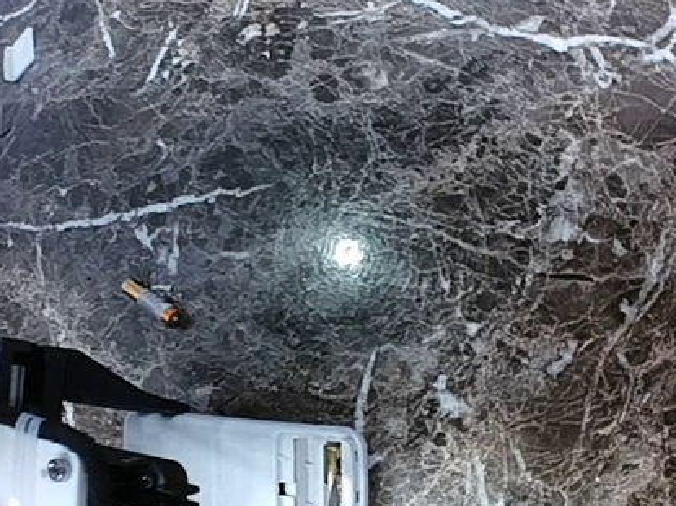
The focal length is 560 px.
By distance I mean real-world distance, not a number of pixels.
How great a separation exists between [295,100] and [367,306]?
11.2cm

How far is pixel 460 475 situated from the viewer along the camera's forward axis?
0.20 m

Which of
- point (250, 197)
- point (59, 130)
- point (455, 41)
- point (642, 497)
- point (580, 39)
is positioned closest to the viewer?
point (642, 497)

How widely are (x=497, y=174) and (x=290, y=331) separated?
113mm

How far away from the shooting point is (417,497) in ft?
0.68

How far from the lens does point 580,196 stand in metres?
0.20

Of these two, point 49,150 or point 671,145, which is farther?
point 49,150

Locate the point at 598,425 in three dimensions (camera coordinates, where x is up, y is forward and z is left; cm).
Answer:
(-6.3, 18.4, -9.6)

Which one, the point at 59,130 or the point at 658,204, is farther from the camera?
the point at 59,130

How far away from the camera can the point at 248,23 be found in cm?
30.2

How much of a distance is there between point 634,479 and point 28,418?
20.6 cm

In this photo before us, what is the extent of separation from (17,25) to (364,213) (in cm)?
43.6

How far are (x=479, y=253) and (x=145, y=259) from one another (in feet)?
0.60

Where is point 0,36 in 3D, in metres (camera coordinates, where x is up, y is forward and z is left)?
(0.221, 0.464, 0.339)

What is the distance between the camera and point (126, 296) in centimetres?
30.1

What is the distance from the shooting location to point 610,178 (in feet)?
0.66

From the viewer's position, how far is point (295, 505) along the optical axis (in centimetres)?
21.9

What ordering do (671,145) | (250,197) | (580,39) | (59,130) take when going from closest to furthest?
(671,145)
(580,39)
(250,197)
(59,130)

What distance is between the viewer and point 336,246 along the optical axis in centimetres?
24.8

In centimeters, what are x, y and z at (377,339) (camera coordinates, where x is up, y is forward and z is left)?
(-3.6, 23.0, -1.6)

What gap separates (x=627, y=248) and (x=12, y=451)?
22.4 cm

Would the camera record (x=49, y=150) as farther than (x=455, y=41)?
Yes

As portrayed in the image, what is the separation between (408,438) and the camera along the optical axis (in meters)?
0.21
